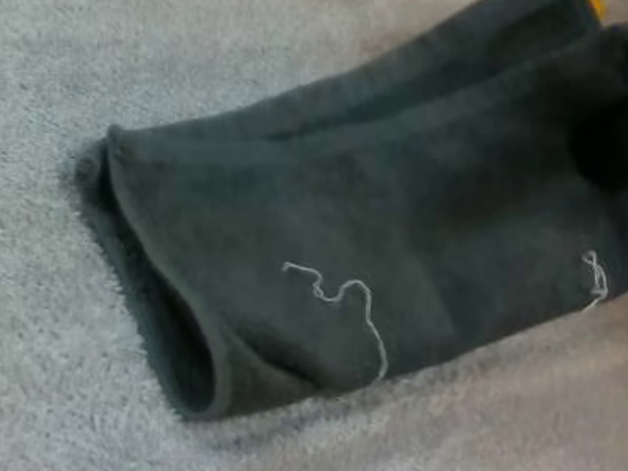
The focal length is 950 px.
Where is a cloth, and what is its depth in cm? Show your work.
Position in the image: (415, 176)
Edge pixels: (348, 73), (452, 356)
Span in the image = √((452 - 348)² + (356 - 73)²) = 302 px
True span ≈ 13.9 cm
Depth = focal length × true span / span in the image = 950 × 13.9 / 302 = 43.7 cm
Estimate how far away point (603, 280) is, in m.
0.481
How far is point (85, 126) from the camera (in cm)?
37.2
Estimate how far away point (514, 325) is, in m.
0.460
